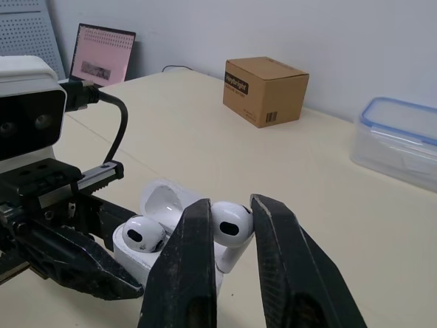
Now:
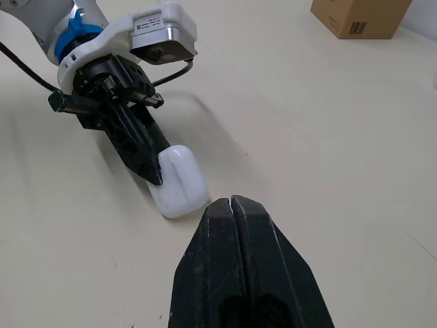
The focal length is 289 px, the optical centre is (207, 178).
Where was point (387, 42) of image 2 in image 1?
[296, 123]
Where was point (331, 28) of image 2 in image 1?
[248, 119]
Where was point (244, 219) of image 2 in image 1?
on the gripper
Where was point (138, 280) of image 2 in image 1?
out of view
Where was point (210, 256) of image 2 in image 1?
on the gripper
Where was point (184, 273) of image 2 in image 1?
on the gripper
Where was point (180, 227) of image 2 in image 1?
out of view
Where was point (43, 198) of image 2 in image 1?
out of view
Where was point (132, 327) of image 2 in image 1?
out of view
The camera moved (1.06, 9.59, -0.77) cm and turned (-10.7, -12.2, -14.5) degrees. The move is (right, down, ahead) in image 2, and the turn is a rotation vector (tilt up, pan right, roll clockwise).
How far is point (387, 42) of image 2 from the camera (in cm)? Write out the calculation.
Same point in image 1: (296, 123)
Lens distortion: small
Corrected for the turn = (296, 123) rotated by (10.7, 12.2, 14.5) degrees = (396, 93)
Shift in y = 93 − 42 = 51 px
Pixels from centre = 93 − 178 = -85 px
Depth = (focal length × move down − pixels from centre × move ahead) / shift = (289 × 9.59 − (-85) × (-0.77)) / 51 = (2771.51 − 65.45) / 51 = 2706.06 / 51 = 53.1 cm
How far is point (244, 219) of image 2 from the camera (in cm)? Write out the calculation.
Same point in image 1: it moves with the camera, so can't triangulate
Estimated depth ≈ 7.5 cm
